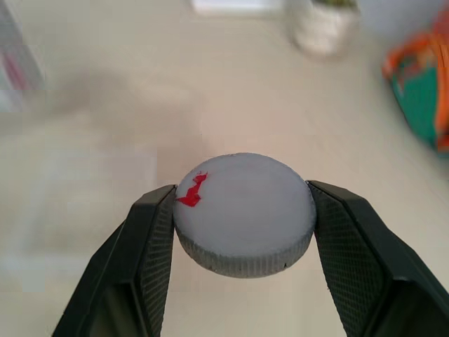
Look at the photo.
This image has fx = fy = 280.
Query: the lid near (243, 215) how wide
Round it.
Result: Roughly 5 centimeters.
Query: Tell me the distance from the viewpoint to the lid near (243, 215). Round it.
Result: The depth is 9 centimeters.
